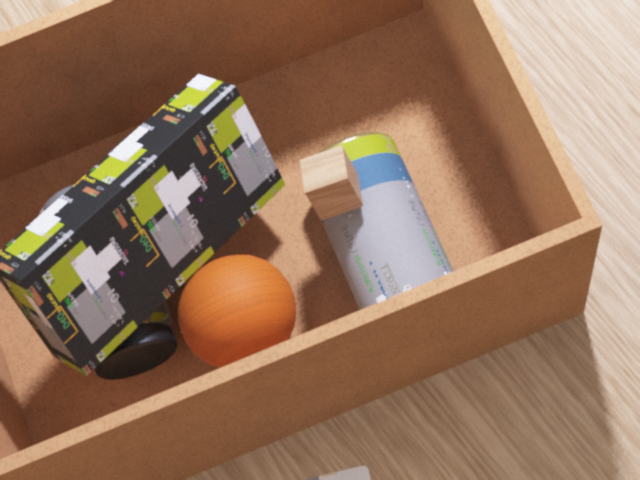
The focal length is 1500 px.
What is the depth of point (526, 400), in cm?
97.7
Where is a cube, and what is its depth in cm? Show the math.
Pixel: (331, 182)
Edge pixels: (320, 153), (341, 213)
Span in the image = √((341 − 320)² + (213 − 153)²) = 64 px
True span ≈ 4.0 cm
Depth = focal length × true span ÷ span in the image = 1500 × 4.0 ÷ 64 = 93.8 cm
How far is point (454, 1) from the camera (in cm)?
95.0
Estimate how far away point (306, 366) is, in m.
0.860
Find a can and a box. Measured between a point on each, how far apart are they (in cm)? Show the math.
Can: at (384, 225), depth ≈ 95.5 cm
Box: at (140, 223), depth ≈ 92.4 cm
Gap across the image ≈ 15.2 cm
Depth gap = 95.5 − 92.4 = 3.1 cm
Distance = √(gap across the image² + depth gap²) = √(15.2² + 3.1²) = 15.5 cm
